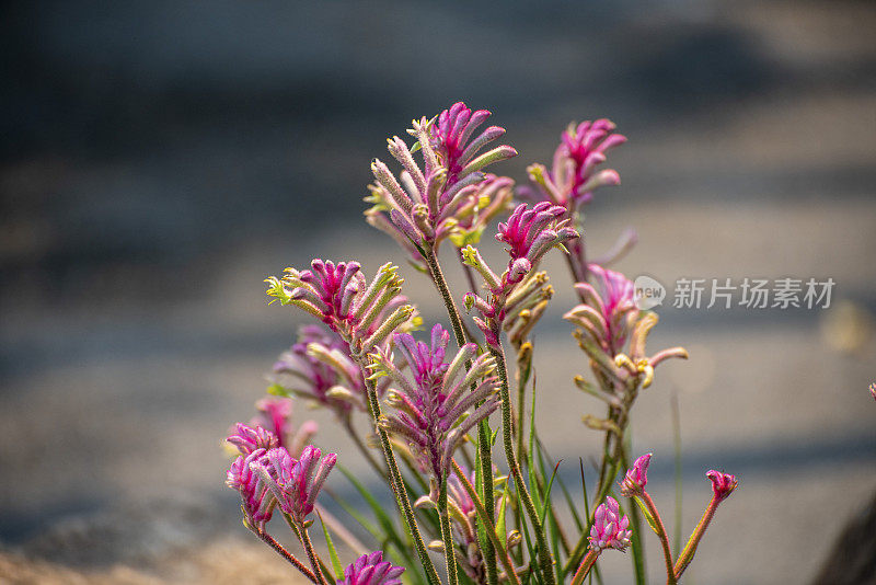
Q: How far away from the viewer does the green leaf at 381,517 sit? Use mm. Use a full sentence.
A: Relative to the camera, the green leaf at 381,517 sits at a depth of 646 mm.
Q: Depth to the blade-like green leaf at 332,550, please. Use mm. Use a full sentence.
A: From the look of it, the blade-like green leaf at 332,550 is 554 mm from the camera.
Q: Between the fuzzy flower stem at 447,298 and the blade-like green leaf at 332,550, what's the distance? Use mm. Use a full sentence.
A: A straight line from the fuzzy flower stem at 447,298 to the blade-like green leaf at 332,550 would be 151 mm long.
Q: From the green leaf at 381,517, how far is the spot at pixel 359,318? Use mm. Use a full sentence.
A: The green leaf at 381,517 and the spot at pixel 359,318 sit about 195 mm from each other.
